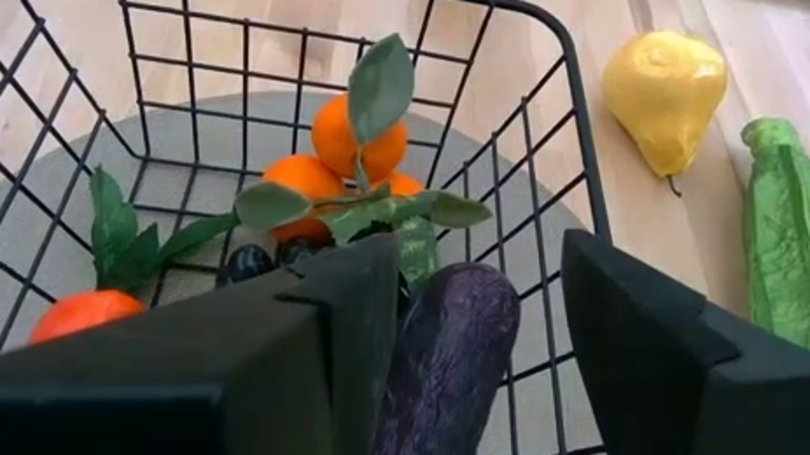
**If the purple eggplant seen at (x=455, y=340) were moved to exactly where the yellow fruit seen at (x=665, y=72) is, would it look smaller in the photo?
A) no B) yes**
B) yes

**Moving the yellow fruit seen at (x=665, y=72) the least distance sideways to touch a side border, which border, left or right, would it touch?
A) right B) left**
A) right

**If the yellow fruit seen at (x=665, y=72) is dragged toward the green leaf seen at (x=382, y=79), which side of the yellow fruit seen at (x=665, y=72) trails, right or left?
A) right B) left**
A) right

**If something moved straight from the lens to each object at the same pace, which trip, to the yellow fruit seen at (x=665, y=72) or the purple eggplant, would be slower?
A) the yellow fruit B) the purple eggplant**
A) the yellow fruit

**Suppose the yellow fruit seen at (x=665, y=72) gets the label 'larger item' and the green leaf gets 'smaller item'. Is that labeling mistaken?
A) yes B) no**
B) no

